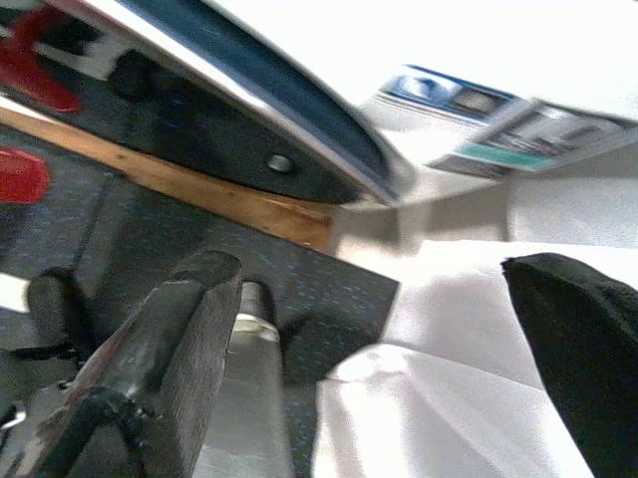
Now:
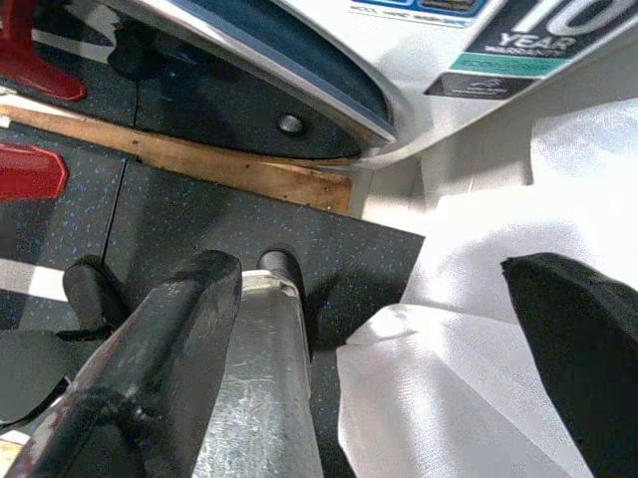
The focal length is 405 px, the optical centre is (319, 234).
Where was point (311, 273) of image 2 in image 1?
[285, 307]
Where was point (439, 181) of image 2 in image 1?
[414, 230]
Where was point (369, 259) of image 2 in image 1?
[342, 298]
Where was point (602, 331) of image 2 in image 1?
on the gripper
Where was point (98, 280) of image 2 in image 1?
[64, 293]
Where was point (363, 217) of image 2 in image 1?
[340, 257]
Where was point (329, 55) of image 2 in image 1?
[350, 127]
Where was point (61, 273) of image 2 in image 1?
[24, 282]
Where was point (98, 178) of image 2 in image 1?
[78, 189]
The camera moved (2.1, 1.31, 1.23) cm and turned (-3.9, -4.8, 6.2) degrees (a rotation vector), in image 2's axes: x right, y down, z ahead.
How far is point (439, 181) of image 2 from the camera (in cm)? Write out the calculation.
Same point in image 1: (414, 230)
Lens distortion: small
Without the rotation = (414, 230) rotated by (3.9, 4.8, -6.2) degrees = (448, 190)
Parallax in x = 448 − 439 = 9 px, too small to triangulate
Depth by eye ≈ 68.4 cm
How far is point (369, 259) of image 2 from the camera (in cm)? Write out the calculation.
Same point in image 1: (342, 298)
Lens distortion: small
Without the rotation = (342, 298) rotated by (3.9, 4.8, -6.2) degrees = (381, 266)
Parallax in x = 381 − 369 = 12 px
Pixels from centre = 381 − 319 = 62 px
Depth = (focal length × move right − pixels from centre × move ahead) ÷ parallax = (405 × 2.1 − 62 × 1.23) ÷ 12 = (850.5 − 76.26) ÷ 12 = 774.24 ÷ 12 = 64.5 cm
